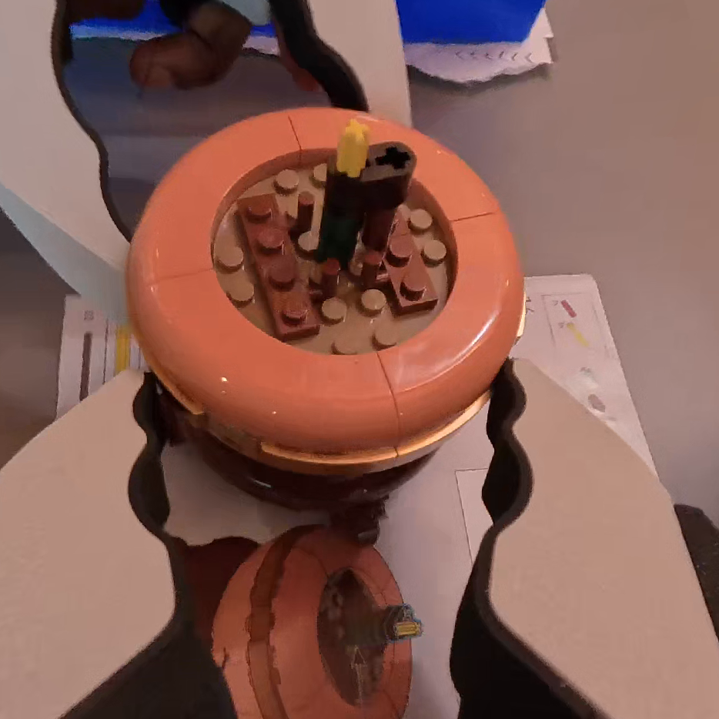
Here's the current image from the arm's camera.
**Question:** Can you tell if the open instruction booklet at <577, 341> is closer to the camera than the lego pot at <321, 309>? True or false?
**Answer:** False.

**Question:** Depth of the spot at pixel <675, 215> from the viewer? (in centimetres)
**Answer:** 24 cm.

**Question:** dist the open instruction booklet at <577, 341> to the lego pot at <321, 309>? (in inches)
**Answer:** 5 in.

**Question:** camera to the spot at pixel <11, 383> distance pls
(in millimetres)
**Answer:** 182 mm.

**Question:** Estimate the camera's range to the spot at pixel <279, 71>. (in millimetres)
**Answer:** 263 mm.

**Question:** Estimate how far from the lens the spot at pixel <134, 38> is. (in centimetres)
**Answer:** 26 cm.

